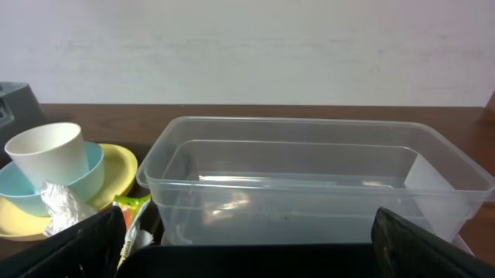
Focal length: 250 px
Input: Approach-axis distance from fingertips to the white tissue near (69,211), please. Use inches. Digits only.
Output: 4.8
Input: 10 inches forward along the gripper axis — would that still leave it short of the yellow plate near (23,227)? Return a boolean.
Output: false
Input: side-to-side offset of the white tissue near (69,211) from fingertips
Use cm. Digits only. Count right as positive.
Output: -17.5
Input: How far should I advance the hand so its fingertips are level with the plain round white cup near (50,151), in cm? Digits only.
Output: 17.4
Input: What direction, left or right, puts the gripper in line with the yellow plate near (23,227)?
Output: left
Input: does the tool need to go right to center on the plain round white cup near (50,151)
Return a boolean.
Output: false
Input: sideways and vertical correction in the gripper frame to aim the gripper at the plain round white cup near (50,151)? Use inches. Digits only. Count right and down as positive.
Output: (-8.7, 2.3)
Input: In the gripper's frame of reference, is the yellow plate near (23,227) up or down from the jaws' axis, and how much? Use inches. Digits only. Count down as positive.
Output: 5.7
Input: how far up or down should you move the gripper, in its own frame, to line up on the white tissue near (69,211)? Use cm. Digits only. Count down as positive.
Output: 9.8
